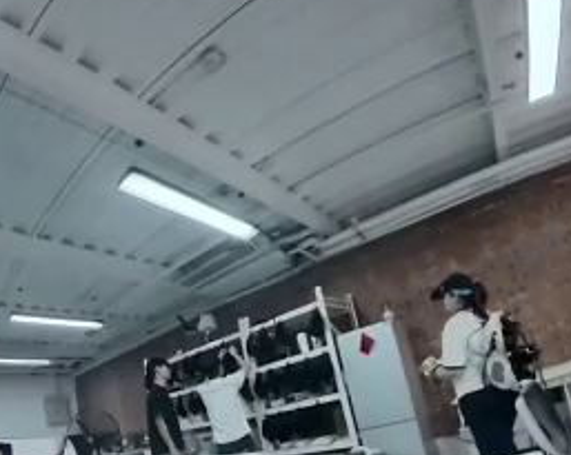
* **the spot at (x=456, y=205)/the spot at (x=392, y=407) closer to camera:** The spot at (x=392, y=407).
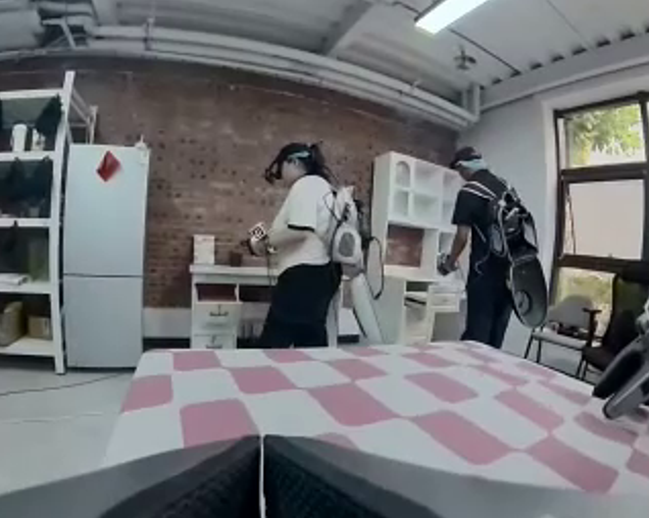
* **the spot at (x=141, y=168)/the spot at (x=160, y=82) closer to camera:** The spot at (x=141, y=168).
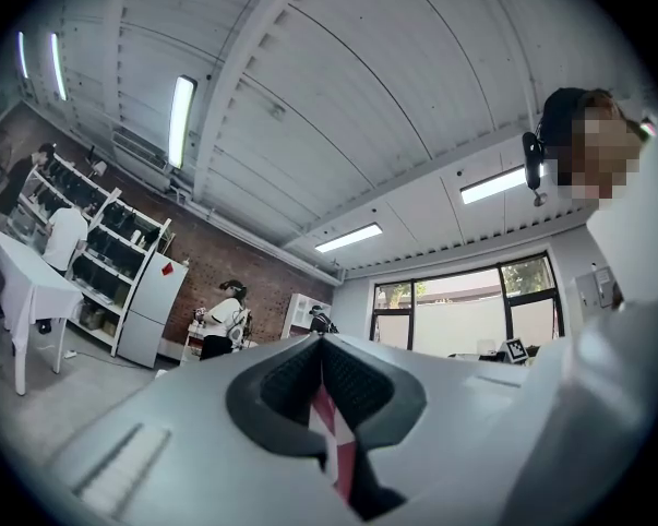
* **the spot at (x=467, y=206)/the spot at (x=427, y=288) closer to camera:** The spot at (x=467, y=206).
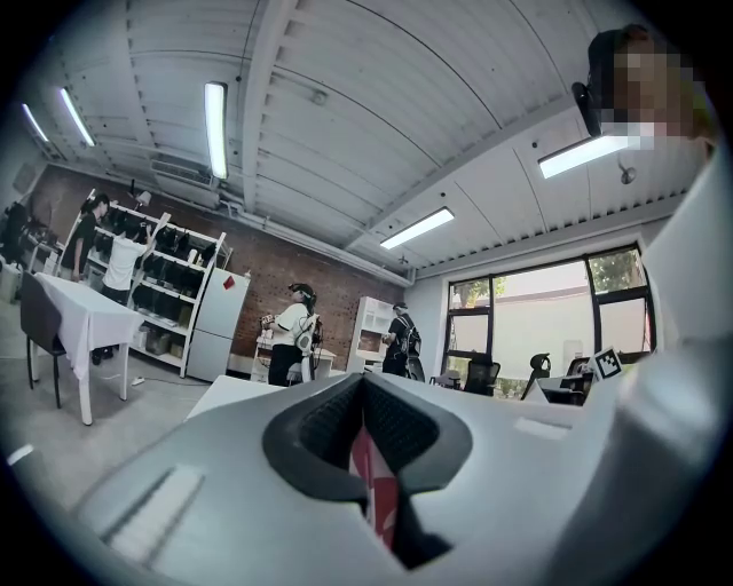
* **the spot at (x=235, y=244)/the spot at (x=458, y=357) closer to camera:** The spot at (x=235, y=244).
